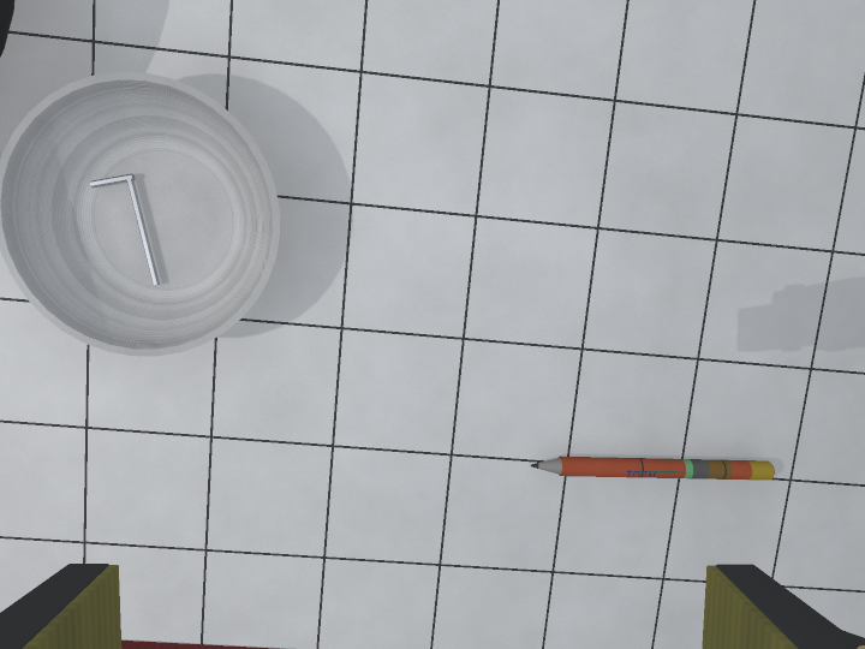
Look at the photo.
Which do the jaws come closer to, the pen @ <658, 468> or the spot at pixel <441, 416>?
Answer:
the spot at pixel <441, 416>
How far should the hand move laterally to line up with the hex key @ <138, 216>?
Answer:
12.2 centimetres to the left
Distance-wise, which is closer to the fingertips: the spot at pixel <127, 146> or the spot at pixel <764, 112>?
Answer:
the spot at pixel <127, 146>
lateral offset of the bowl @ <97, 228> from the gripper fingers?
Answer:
14.2 centimetres to the left
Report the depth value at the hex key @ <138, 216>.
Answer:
26.2 centimetres
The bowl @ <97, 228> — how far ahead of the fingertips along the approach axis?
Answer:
17.8 centimetres
